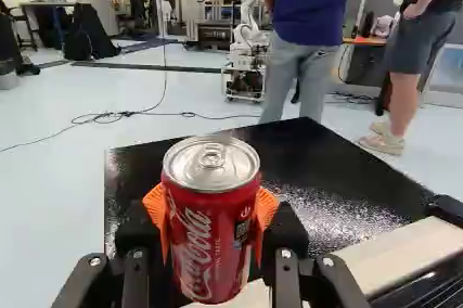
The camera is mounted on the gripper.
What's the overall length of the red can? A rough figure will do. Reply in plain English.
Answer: Somewhere around 113 mm.
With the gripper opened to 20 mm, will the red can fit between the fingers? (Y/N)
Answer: N
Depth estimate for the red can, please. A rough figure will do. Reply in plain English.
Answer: The red can sits about 152 mm away.
